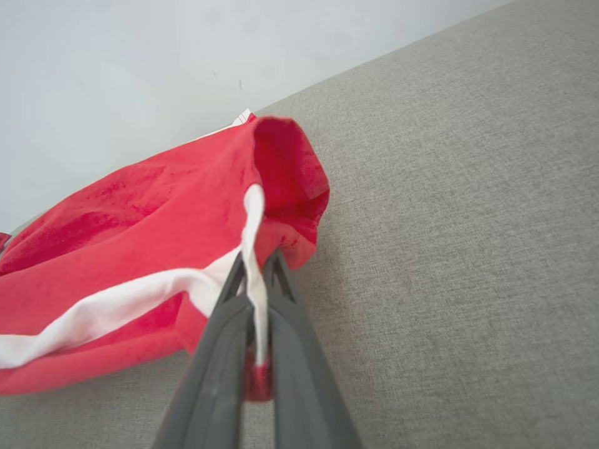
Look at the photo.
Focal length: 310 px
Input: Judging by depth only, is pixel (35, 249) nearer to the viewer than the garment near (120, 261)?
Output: no
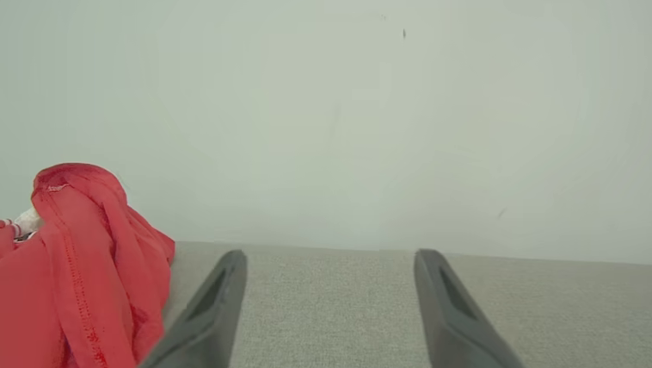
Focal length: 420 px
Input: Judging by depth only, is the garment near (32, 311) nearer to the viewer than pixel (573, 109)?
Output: yes
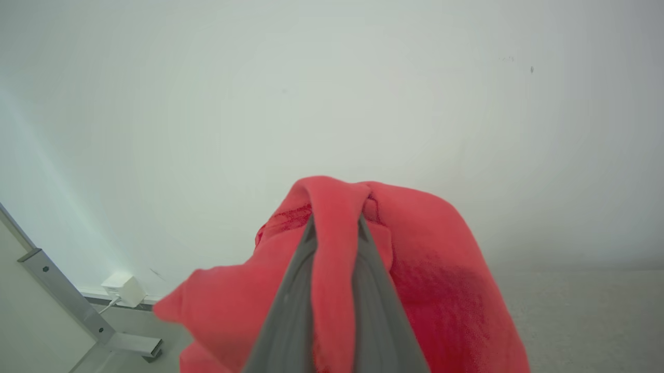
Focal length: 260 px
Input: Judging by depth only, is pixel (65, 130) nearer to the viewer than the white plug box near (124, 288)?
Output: yes
